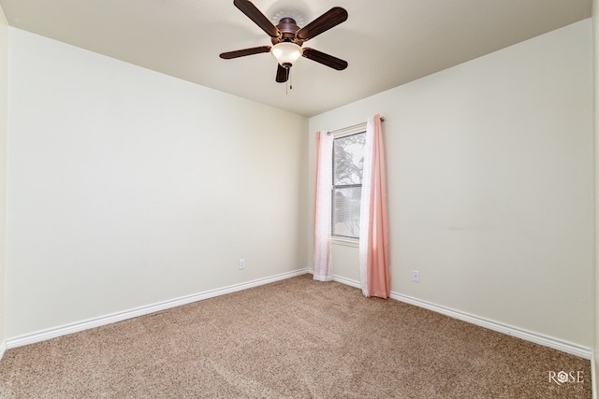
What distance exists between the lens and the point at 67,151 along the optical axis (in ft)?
7.55

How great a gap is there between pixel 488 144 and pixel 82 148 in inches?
142

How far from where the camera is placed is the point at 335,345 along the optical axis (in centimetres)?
212

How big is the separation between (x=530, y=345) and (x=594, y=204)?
117 cm

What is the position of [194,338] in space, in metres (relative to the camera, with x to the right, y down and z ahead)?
(-0.86, 1.14, 2.22)

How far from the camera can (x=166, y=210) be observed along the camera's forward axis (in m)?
2.84

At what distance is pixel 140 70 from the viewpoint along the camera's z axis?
2680 mm

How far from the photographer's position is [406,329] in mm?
2379

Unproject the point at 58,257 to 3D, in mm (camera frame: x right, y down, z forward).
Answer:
(-2012, 484, 2256)

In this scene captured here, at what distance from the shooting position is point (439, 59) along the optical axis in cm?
252

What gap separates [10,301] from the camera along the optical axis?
6.81 ft

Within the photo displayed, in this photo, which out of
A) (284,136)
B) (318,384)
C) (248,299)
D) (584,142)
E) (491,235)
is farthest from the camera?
(284,136)

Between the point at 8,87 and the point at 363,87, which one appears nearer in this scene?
the point at 8,87

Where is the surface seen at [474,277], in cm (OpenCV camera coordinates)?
(162, 72, 250)

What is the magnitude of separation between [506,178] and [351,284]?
2125mm

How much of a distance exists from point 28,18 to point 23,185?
124 cm

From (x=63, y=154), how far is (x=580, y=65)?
13.5 ft

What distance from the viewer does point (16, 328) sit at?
2.08m

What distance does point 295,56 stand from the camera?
1.92 m

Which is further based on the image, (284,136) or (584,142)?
(284,136)

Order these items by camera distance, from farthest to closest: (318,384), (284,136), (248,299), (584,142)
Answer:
(284,136), (248,299), (584,142), (318,384)

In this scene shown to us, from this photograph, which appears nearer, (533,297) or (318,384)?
(318,384)

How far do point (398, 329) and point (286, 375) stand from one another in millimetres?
1136
